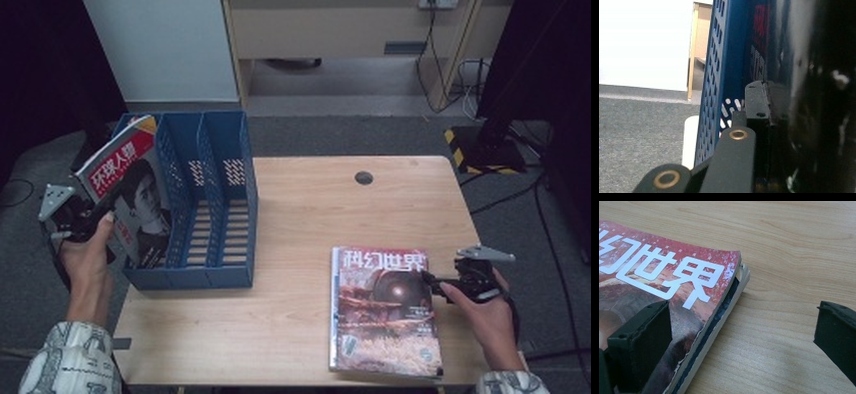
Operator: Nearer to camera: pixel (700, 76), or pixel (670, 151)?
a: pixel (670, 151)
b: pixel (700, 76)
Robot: a
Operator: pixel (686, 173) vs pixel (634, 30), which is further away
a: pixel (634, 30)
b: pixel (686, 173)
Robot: a
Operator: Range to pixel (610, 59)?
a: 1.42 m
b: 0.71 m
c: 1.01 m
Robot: a
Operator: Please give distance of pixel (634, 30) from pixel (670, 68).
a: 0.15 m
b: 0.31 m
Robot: b
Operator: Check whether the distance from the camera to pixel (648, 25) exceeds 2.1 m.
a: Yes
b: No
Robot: b
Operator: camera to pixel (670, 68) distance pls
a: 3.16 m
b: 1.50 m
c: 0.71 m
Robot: b
